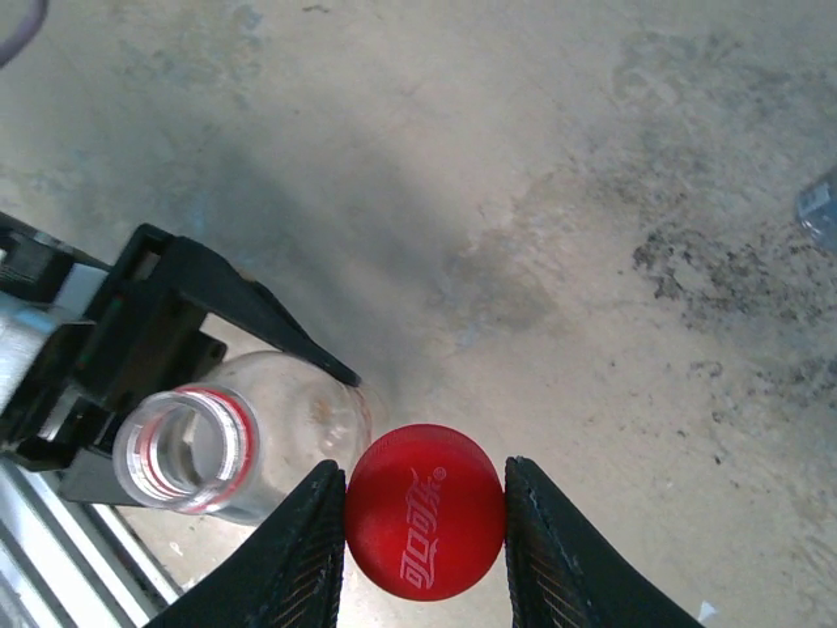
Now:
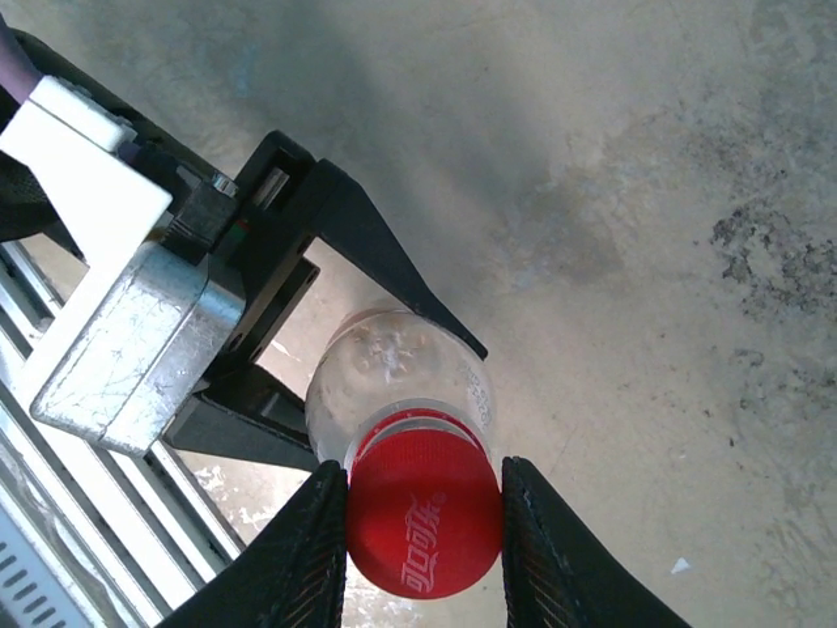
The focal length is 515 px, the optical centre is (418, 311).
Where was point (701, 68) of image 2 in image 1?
[581, 128]
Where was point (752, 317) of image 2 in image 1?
[697, 329]
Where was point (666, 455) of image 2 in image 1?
[652, 486]
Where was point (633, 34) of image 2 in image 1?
[516, 115]
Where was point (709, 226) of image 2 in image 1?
[628, 255]
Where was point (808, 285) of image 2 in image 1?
[742, 289]
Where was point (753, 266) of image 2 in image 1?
[682, 281]
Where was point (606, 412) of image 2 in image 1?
[577, 451]
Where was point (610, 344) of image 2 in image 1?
[563, 382]
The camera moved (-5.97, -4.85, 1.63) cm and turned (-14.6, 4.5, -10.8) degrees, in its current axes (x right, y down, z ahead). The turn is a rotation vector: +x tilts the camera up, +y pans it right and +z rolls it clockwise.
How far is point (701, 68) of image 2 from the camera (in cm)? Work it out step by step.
Match in image 1: (581, 128)
Lens distortion: small
With the camera's turn undone = (581, 128) rotated by (14.6, -4.5, 10.8) degrees = (602, 6)
Parallax in x = 602 - 701 = -99 px
Pixels from centre = 602 - 418 = 184 px
Depth = (focal length × move right - pixels from centre × move ahead) / parallax = (515 × (-5.97) - 184 × 1.63) / (-99) = (-3074.55 - 299.92) / (-99) = -3374.47 / (-99) = 34.1 cm
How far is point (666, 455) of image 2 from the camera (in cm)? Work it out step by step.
Match in image 1: (652, 486)
Lens distortion: small
With the camera's turn undone = (652, 486) rotated by (14.6, -4.5, 10.8) degrees = (571, 379)
Parallax in x = 571 - 666 = -95 px
Pixels from centre = 571 - 418 = 153 px
Depth = (focal length × move right - pixels from centre × move ahead) / parallax = (515 × (-5.97) - 153 × 1.63) / (-95) = (-3074.55 - 249.39) / (-95) = -3323.94 / (-95) = 35.0 cm
